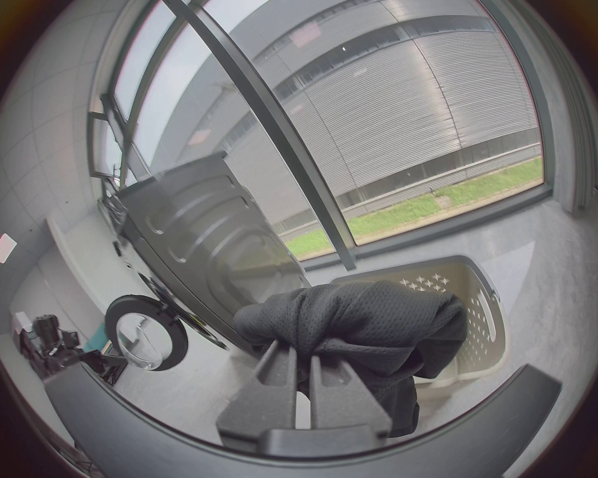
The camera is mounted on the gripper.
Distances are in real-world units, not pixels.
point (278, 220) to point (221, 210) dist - 646 millimetres
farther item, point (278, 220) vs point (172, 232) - Point (278, 220)
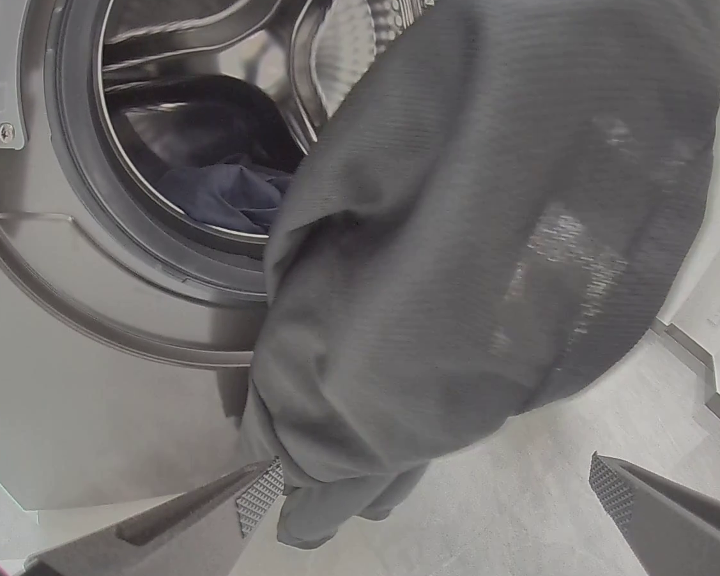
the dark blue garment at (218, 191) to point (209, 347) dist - 133 millimetres
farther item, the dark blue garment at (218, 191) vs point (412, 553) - Point (412, 553)
